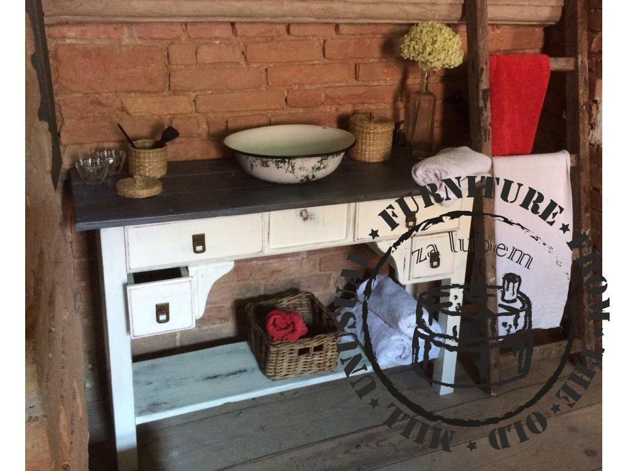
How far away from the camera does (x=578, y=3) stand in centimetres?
222

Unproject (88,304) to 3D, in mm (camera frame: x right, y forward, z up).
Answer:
(-775, 2176, -237)

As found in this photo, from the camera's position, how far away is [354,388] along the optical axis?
236 cm

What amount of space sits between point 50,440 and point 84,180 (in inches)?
42.9

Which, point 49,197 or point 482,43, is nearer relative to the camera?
point 49,197

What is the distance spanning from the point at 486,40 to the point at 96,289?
1570 mm

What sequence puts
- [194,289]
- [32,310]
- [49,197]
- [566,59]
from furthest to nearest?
[566,59] > [194,289] > [49,197] > [32,310]

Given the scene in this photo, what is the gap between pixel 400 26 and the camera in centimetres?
219

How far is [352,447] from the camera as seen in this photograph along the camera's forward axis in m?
2.08

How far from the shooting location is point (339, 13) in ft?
6.76

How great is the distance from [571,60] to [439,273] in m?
0.90

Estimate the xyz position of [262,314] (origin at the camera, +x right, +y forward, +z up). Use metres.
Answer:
(-0.19, 2.32, -0.29)

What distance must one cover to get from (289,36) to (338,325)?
1.01 meters

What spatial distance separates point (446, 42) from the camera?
2.04m

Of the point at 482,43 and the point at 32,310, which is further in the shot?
the point at 482,43

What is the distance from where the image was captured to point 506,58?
2172mm

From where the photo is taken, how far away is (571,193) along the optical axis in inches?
92.2

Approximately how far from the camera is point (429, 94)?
2.18 metres

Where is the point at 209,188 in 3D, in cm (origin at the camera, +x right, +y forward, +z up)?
(-31, 188, 14)

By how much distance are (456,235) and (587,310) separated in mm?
747

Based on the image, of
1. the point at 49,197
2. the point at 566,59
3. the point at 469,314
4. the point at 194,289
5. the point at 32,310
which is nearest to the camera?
the point at 32,310

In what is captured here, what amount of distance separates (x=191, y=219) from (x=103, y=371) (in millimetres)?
903

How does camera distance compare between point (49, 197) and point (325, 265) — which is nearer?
point (49, 197)
